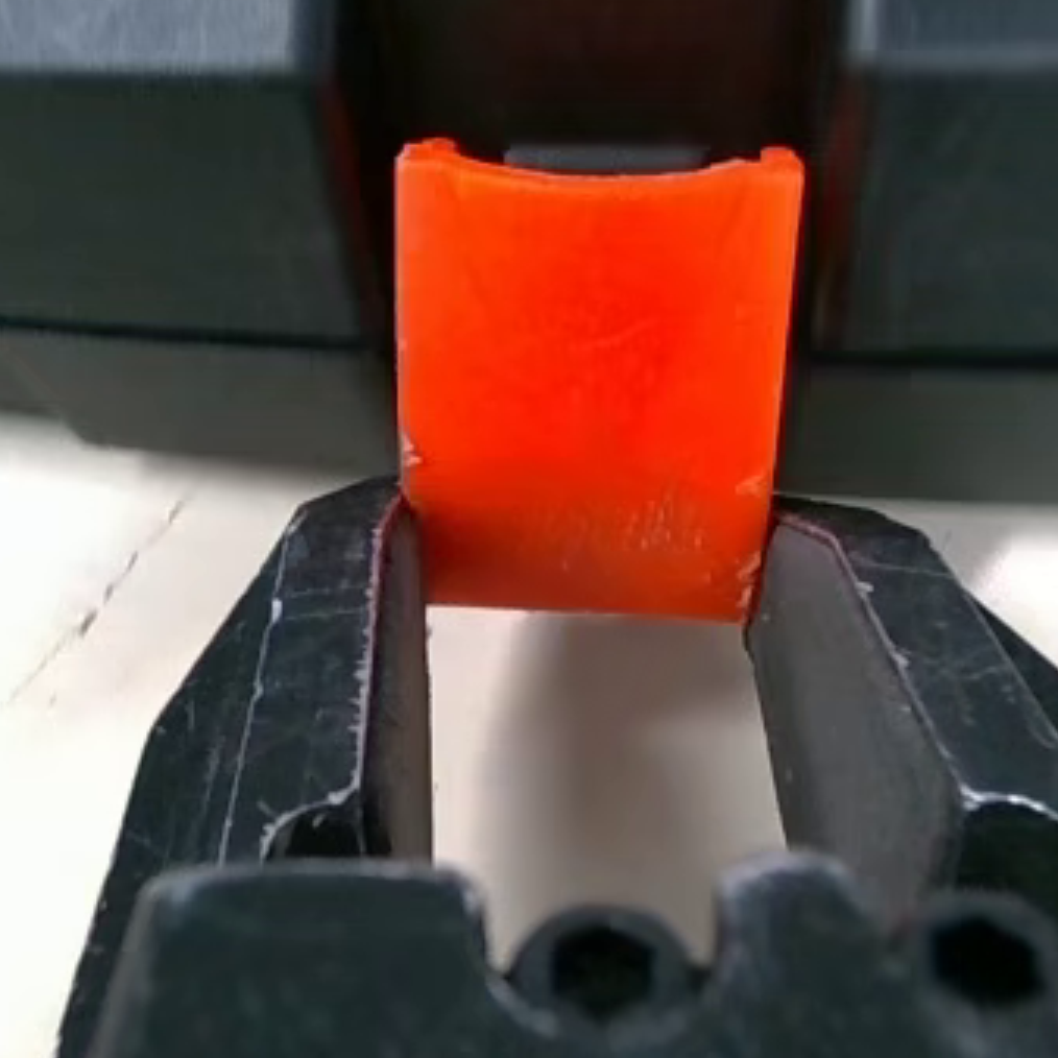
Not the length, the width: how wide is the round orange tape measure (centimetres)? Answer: 2.8
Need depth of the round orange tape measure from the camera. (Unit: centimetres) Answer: 8.9
